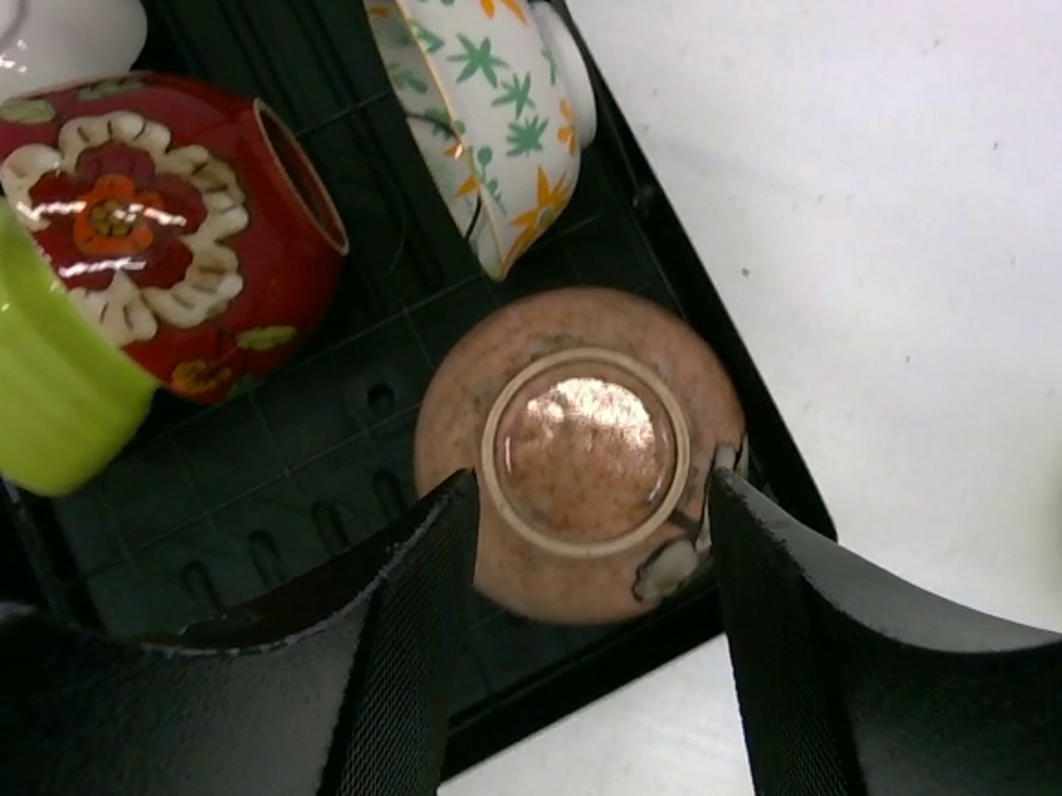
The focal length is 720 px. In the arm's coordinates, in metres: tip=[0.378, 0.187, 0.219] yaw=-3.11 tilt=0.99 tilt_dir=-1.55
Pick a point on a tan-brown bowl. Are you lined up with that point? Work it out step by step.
Tan-brown bowl: at (587, 446)
Where the gripper would land if lowered vertically: (594, 467)
Error right in the image ≈ -0.002 m
Error up in the image ≈ 0.006 m
Image right, in the arm's axes = (cos(yaw), sin(yaw)) = (cos(-3.11), sin(-3.11)) = (-1.000, -0.032)
Image up, in the arm's axes = (-sin(yaw), cos(yaw)) = (0.032, -1.000)
Move = error right * image right + error up * image up = -0.002 * (-1.000, -0.032) + 0.006 * (0.032, -1.000) = (0.002, -0.006) m
Target = tip + move = (0.378, 0.187) + (0.002, -0.006) = (0.380, 0.181) m
Length of the move = sqrt(0.002^2 + (-0.006)^2) = 0.006 m
Lined up (within 0.02 m)? 0.006 < 0.02, so yes
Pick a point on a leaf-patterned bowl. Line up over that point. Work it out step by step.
Leaf-patterned bowl: at (486, 114)
Where the gripper would land if lowered vertically: (594, 467)
Error right in the image ≈ -0.032 m
Error up in the image ≈ 0.105 m
Image right, in the arm's axes = (cos(yaw), sin(yaw)) = (cos(-3.11), sin(-3.11)) = (-1.000, -0.032)
Image up, in the arm's axes = (-sin(yaw), cos(yaw)) = (0.032, -1.000)
Move = error right * image right + error up * image up = -0.032 * (-1.000, -0.032) + 0.105 * (0.032, -1.000) = (0.035, -0.104) m
Target = tip + move = (0.378, 0.187) + (0.035, -0.104) = (0.413, 0.083) m
Length of the move = sqrt(0.035^2 + (-0.104)^2) = 0.110 m
Lined up before moving (within 0.02 m)? 0.110 >= 0.02, so no
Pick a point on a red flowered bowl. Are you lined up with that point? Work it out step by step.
Red flowered bowl: at (127, 235)
Where the gripper would land if lowered vertically: (594, 467)
Error right in the image ≈ -0.132 m
Error up in the image ≈ 0.065 m
Image right, in the arm's axes = (cos(yaw), sin(yaw)) = (cos(-3.11), sin(-3.11)) = (-1.000, -0.032)
Image up, in the arm's axes = (-sin(yaw), cos(yaw)) = (0.032, -1.000)
Move = error right * image right + error up * image up = -0.132 * (-1.000, -0.032) + 0.065 * (0.032, -1.000) = (0.134, -0.061) m
Target = tip + move = (0.378, 0.187) + (0.134, -0.061) = (0.512, 0.126) m
Length of the move = sqrt(0.134^2 + (-0.061)^2) = 0.147 m
Lined up (within 0.02 m)? 0.147 >= 0.02, so no
